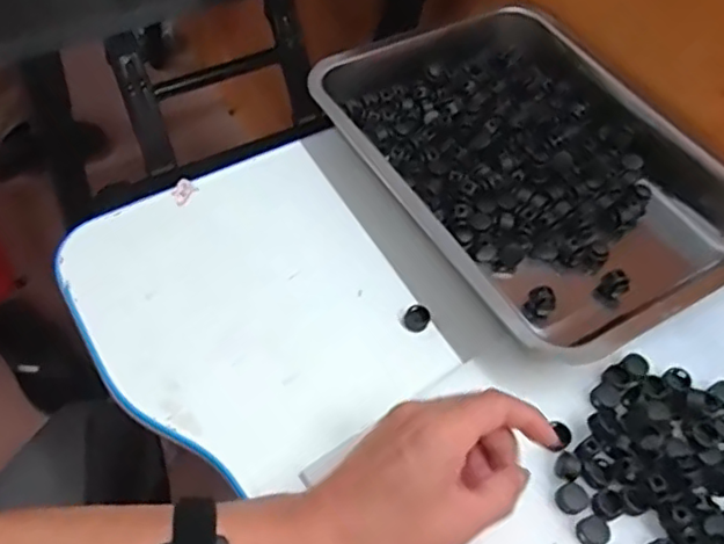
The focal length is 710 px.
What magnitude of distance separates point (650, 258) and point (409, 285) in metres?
0.190

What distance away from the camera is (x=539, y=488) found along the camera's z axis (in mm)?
437

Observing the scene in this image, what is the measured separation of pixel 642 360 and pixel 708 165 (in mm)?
161

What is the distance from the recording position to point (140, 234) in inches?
20.06

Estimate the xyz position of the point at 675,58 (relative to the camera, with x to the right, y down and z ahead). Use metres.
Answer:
(0.254, -0.174, 0.602)

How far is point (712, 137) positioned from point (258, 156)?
36.1cm

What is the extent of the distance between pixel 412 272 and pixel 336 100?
170 mm

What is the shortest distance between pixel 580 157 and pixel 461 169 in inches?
3.83

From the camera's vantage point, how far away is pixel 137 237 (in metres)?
0.508

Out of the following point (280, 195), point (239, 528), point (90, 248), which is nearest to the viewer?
point (239, 528)

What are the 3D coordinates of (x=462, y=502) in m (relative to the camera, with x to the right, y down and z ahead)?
(0.051, 0.119, 0.373)

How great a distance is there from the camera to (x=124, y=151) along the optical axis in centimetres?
135.7

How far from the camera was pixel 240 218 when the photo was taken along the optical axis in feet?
1.740

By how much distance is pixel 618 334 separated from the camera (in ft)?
1.500

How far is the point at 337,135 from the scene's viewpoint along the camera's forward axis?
1.913 feet

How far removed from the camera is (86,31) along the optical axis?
503mm

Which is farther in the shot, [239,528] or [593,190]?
[593,190]

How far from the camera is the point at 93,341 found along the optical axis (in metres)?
0.461

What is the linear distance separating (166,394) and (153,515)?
106 millimetres

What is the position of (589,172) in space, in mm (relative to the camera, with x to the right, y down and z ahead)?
(177, -78, 575)

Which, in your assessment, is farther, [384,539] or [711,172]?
[711,172]

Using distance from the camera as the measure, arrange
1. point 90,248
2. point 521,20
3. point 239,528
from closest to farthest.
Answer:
point 239,528 → point 90,248 → point 521,20

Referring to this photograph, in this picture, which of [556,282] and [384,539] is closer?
[384,539]
